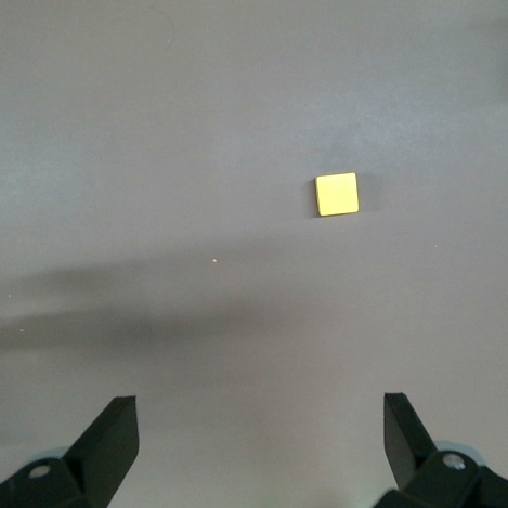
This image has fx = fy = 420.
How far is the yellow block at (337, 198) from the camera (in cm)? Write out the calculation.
True size ~ 5.0 cm
Edge pixels: (335, 174), (339, 214)
Size in the image = sqrt((339 - 335)**2 + (214 - 174)**2) = 40 px
Depth = focal length * true size / size in the image = 420 * 5.0 / 40 = 52.5 cm
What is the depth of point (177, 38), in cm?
54.7
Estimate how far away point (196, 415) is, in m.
0.634
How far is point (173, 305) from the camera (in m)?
0.607
